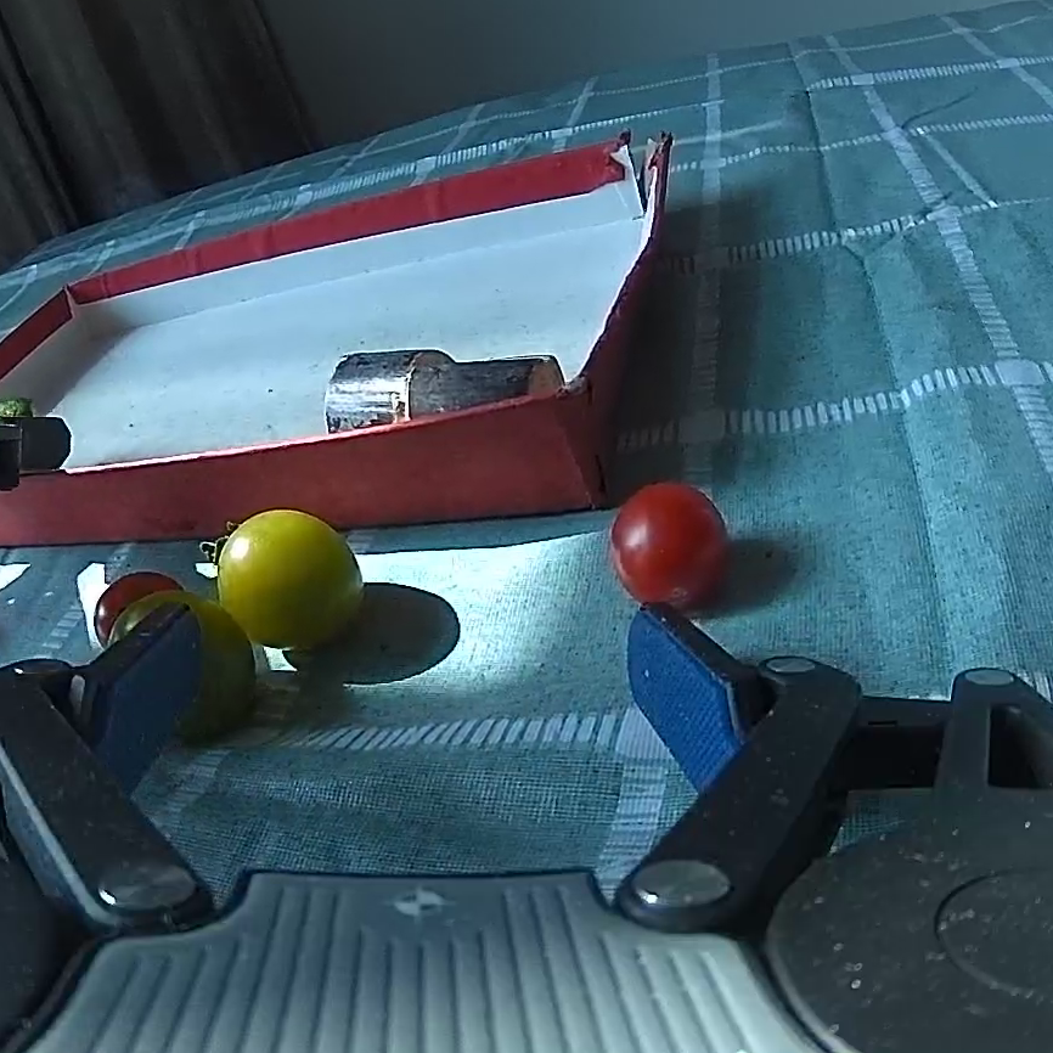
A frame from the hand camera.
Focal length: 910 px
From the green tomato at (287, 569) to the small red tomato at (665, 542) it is 83 mm.
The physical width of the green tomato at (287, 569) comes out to 31 mm.
